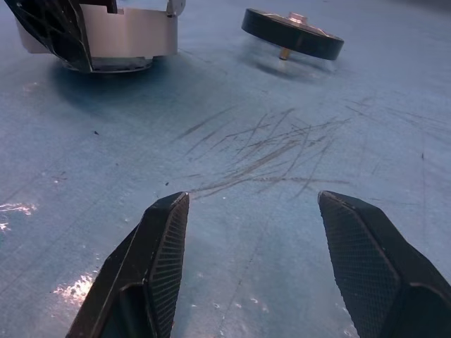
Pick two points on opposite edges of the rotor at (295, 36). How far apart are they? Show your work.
Real size ≈ 7.8 cm
Opposite edges: (246, 31), (343, 42)
Size in pixels = √((343 − 246)² + (42 − 31)²) = 98 px
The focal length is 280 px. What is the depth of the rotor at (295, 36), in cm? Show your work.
Depth = focal length × real size ÷ size in pixels = 280 × 7.8 ÷ 98 = 22.3 cm
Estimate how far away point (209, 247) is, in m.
0.123
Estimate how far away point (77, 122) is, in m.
0.162
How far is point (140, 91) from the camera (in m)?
0.190
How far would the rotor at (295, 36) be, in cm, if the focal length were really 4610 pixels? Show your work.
Depth = focal length × real size ÷ size in pixels = 4610 × 7.8 ÷ 98 = 366.9 cm
